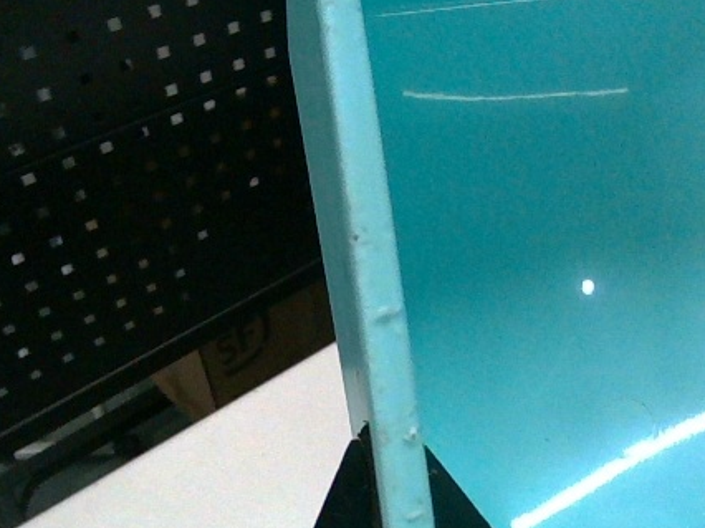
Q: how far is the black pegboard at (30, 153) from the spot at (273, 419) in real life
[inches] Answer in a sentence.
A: Measured in 3D, the distance from the spot at (273, 419) to the black pegboard at (30, 153) is 12.2 in.
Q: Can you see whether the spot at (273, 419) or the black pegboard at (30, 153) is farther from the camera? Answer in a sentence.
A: Of the spot at (273, 419) and the black pegboard at (30, 153), the one farther from the camera is the black pegboard at (30, 153).
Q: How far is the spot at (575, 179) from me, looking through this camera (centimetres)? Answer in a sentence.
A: From the lens, the spot at (575, 179) is about 17.8 cm away.
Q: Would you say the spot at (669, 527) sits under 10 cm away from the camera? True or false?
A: false
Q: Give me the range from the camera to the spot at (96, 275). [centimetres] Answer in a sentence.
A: Along the camera's viewing axis, the spot at (96, 275) is 66.6 cm out.
